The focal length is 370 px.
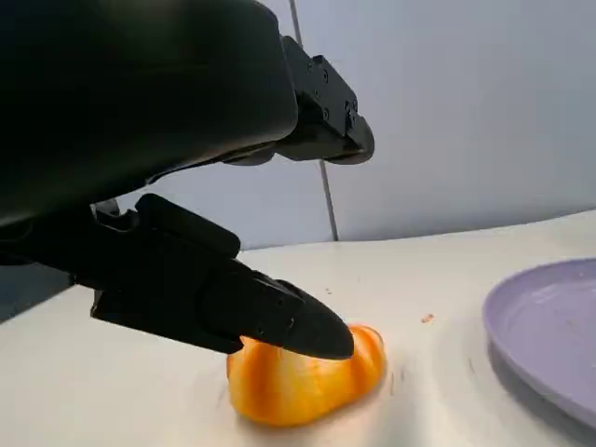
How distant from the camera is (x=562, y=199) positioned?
1.639 feet

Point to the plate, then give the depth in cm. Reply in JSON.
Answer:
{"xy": [549, 326], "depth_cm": 25.5}

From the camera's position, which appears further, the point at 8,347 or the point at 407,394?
the point at 8,347

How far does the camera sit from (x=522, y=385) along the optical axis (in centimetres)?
21.4

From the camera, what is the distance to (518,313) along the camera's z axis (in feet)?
0.910

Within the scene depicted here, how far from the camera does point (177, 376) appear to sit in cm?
29.0

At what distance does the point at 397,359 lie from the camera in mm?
260

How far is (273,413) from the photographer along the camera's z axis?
0.691 feet

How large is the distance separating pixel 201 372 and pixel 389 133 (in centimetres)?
38.7

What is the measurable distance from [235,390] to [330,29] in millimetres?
452

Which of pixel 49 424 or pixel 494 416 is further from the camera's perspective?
pixel 49 424

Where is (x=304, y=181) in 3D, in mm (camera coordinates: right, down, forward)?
(2, -67, 563)

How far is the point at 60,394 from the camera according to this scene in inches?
11.71

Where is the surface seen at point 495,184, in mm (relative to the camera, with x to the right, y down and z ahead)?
(269, -56, 508)

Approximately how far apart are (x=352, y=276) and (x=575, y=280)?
21.6cm

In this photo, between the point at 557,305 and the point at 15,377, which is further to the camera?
the point at 15,377

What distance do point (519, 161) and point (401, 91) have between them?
0.185m

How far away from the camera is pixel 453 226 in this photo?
0.540 meters
